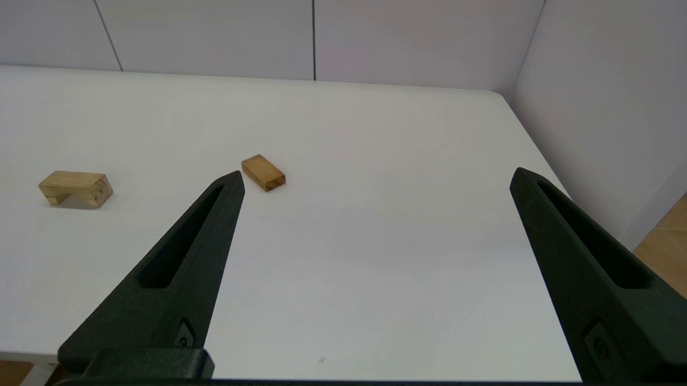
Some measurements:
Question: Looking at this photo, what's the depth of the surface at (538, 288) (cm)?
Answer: about 30.2 centimeters

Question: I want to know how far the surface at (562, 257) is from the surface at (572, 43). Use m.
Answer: about 0.518 meters

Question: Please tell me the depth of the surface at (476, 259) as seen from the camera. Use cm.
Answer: about 32.7 centimeters

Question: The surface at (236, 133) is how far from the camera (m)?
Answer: about 0.503 meters

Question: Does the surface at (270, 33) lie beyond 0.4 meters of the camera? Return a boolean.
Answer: true

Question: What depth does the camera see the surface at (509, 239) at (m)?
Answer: about 0.348 meters

